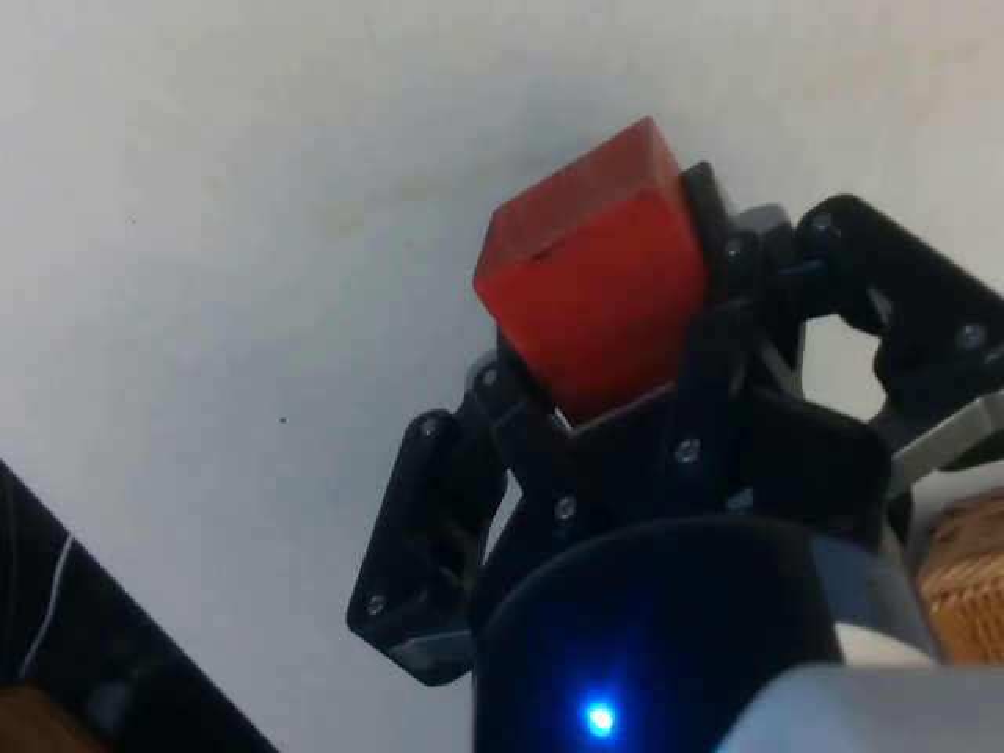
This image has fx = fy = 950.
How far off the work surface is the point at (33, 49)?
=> around 0.0 cm
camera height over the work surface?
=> around 33.7 cm
